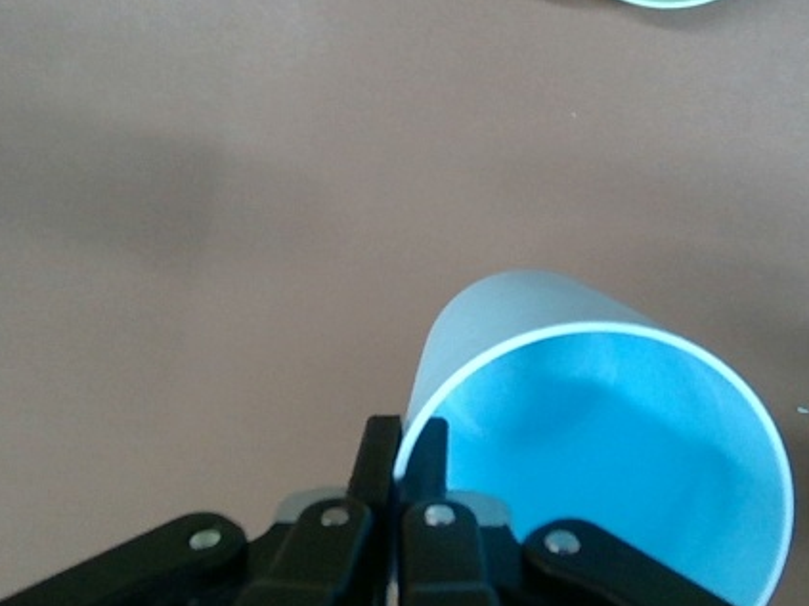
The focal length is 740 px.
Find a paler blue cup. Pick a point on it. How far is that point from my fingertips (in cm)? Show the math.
Where the fingertips would meet: pixel (405, 487), depth ≈ 16.4 cm
Paler blue cup: pixel (588, 413), depth ≈ 22.5 cm
Ahead = object depth - fingertip depth = 22.5 - 16.4 = 6.1 cm
Right of the fingertips ≈ 5.2 cm
Down from the fingertips ≈ 0.1 cm
Straight-line distance = √(ahead² + right² + down²) = √(6.1² + 5.2² + 0.1²) = 8.0 cm
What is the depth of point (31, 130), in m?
0.433
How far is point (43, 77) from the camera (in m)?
0.427
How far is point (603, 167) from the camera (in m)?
0.441
